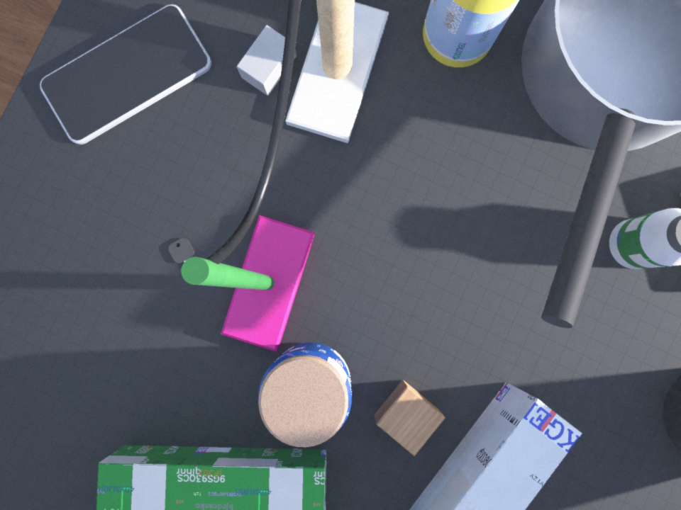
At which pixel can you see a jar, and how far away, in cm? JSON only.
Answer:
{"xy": [306, 394], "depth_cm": 43.0}

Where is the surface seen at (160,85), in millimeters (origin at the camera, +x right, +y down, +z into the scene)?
(-162, -153, 545)

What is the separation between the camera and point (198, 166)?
1.797ft

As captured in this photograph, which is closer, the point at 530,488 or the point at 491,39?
the point at 530,488

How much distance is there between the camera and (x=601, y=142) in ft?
1.488

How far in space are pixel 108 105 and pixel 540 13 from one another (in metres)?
0.385

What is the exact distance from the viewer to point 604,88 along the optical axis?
0.546 meters

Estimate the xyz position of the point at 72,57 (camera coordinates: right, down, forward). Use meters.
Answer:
(-0.247, -0.182, 0.555)

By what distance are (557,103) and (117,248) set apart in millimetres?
403

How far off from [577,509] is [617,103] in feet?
1.188

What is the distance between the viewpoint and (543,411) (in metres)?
0.444

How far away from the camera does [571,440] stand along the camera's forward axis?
0.443m

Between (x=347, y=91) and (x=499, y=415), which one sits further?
(x=347, y=91)

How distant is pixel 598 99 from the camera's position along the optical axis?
453mm

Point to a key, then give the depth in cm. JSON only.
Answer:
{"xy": [181, 251], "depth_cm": 53.9}

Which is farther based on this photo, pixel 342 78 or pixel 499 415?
pixel 342 78

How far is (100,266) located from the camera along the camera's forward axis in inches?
21.34

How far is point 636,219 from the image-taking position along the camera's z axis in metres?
0.506

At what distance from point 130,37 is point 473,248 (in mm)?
365
